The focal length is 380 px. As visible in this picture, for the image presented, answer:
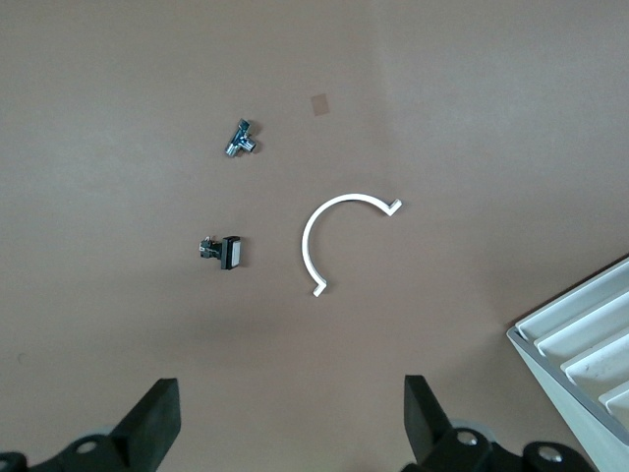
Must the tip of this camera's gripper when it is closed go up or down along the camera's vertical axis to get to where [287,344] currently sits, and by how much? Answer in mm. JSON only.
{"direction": "down", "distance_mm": 114}

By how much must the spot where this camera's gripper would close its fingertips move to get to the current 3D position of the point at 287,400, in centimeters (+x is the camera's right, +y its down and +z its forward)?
(-4.2, 21.6, 49.5)

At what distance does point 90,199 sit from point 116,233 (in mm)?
69

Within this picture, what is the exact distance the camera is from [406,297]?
61.9 centimetres

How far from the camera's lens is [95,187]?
620mm

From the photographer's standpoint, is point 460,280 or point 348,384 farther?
point 348,384

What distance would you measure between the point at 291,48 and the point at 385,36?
14.1cm

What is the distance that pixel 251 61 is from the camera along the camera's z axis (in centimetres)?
57.5

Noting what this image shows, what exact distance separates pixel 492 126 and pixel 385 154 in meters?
0.165

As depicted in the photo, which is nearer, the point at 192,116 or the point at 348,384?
the point at 192,116

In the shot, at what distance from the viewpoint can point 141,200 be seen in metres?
0.619

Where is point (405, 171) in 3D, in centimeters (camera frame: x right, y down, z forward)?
(13.5, -10.6, 58.7)

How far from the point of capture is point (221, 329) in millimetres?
646

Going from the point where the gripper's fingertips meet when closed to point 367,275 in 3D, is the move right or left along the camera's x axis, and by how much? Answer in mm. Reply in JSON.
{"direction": "right", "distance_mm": 90}

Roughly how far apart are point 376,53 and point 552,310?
1.570ft

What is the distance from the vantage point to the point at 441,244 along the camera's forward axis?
602 mm

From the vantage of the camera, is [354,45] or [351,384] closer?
[354,45]

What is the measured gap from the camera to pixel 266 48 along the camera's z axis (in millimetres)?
571

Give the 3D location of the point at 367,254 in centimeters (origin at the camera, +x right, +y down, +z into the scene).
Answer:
(7.9, 2.2, 61.1)

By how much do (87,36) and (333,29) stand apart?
0.380 meters

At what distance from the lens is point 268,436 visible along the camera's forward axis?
672 millimetres

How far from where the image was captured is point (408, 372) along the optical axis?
2.094 ft

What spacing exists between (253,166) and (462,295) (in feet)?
1.289

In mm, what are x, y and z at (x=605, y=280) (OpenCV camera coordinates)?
(443, 62, 579)

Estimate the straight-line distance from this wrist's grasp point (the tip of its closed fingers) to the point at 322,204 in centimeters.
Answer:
45.5
